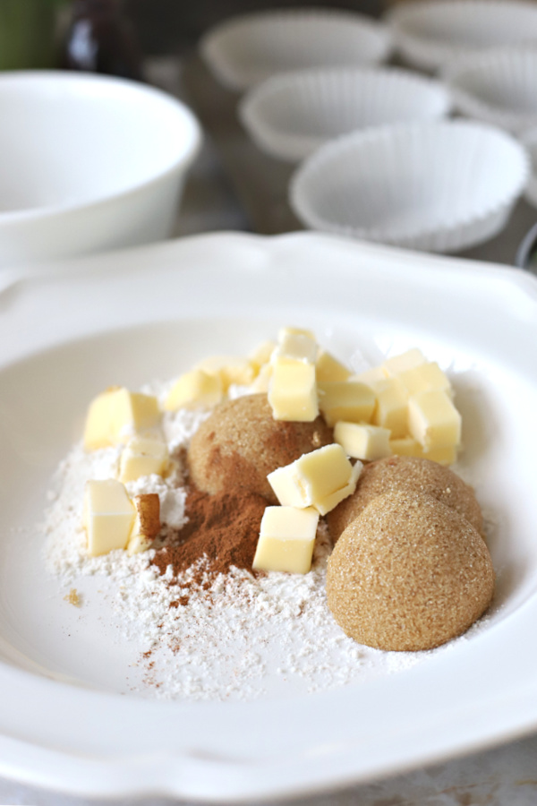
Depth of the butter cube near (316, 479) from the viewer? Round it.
That's 28 centimeters.
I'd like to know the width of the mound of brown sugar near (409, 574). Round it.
Roughly 4 centimeters.
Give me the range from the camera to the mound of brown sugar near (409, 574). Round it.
26 centimeters from the camera.
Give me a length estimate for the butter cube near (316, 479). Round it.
Around 2 centimeters, longest side.
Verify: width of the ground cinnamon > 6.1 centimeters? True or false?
False.
